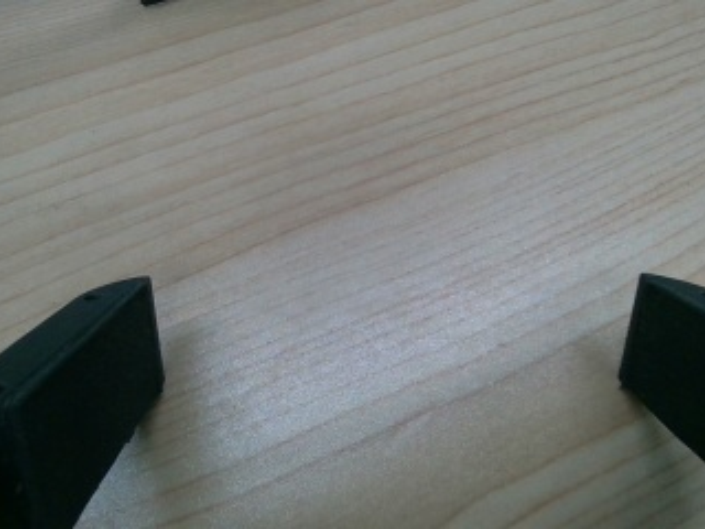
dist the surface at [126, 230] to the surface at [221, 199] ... 1.9 cm
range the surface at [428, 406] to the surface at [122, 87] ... 9.7 cm
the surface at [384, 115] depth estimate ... 10.7 cm
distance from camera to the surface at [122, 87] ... 10.9 cm
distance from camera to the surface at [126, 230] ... 9.2 cm
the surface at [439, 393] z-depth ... 8.0 cm
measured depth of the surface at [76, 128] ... 10.3 cm
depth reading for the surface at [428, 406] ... 7.9 cm
